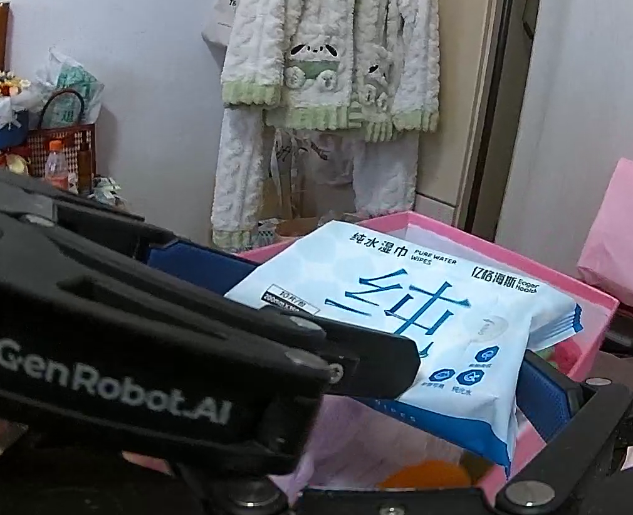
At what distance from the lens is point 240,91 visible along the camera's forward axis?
2.972ft

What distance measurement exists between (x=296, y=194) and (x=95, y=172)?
0.695 meters

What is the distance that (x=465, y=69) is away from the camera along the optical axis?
1.111 meters

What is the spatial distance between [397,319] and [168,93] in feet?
4.800

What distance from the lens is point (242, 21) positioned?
87.9 cm

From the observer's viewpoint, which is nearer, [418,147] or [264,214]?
[418,147]

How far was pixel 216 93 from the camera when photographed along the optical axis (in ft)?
4.942

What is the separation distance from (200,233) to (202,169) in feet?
0.772

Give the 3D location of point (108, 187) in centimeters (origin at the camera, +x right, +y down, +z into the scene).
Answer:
(-57.3, -18.4, 118.1)

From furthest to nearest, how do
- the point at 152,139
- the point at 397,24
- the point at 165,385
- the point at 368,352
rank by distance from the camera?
the point at 152,139 → the point at 397,24 → the point at 368,352 → the point at 165,385

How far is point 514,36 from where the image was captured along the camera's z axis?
1078 mm

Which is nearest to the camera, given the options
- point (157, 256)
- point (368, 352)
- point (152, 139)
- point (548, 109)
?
point (368, 352)

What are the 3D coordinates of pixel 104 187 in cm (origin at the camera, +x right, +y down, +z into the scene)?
(-58.9, -18.6, 118.5)

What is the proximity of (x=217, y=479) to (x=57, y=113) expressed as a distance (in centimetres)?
133.0

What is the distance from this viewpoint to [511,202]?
1.013m

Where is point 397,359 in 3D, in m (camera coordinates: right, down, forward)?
(0.020, 0.026, 0.114)

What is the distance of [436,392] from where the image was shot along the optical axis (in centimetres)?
12.2

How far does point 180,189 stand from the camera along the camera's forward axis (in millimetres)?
1564

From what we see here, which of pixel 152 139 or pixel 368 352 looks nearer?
pixel 368 352

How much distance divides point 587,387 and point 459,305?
0.192ft

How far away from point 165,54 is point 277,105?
66.3 cm

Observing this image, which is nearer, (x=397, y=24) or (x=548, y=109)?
(x=548, y=109)

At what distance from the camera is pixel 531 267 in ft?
1.100
